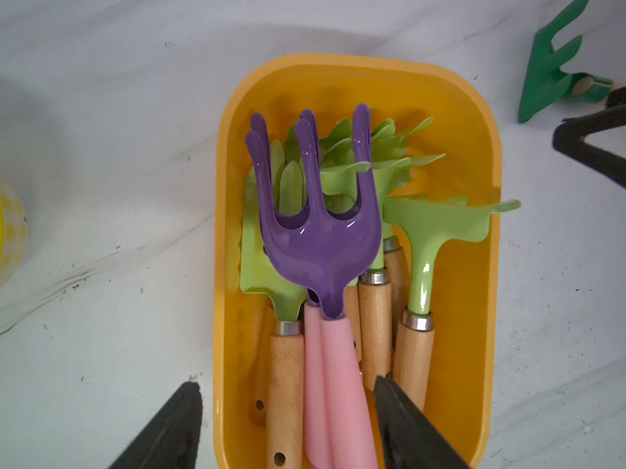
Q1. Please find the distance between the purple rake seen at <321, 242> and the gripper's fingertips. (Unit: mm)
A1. 71 millimetres

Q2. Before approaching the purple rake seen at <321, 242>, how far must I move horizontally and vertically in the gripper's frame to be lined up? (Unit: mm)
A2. 22 millimetres right, 21 millimetres up

